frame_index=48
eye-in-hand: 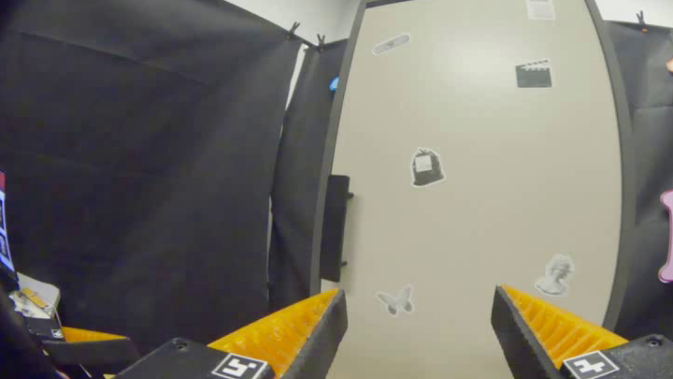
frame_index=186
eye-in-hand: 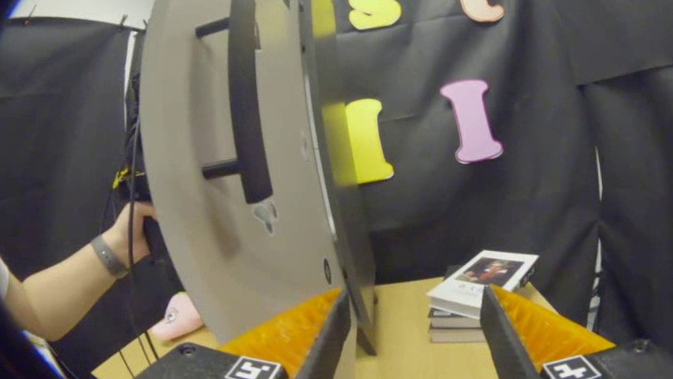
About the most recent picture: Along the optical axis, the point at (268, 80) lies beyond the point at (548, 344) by 0.207 meters.
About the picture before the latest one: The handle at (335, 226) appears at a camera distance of 0.375 meters.
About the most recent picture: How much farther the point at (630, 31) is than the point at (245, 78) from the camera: 0.211 meters.
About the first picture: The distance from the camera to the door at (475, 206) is 0.298 meters.
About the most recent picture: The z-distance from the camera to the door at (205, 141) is 0.158 meters.
